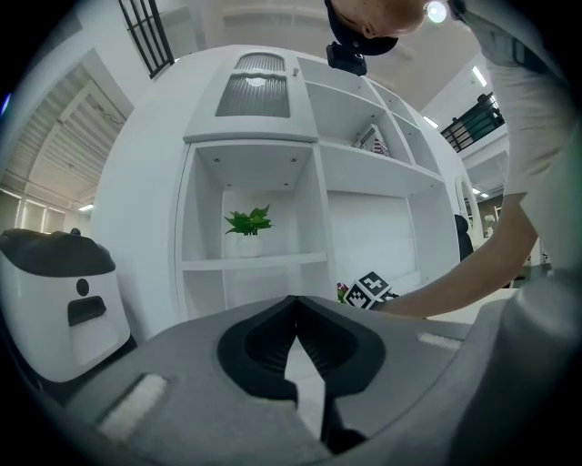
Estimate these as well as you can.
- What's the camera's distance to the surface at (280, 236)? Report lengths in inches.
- about 18.7 inches
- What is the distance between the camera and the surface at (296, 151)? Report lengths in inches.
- about 11.2 inches
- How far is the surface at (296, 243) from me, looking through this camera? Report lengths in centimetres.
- about 47.9 centimetres
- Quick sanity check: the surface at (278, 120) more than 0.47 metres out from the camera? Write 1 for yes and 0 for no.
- 0
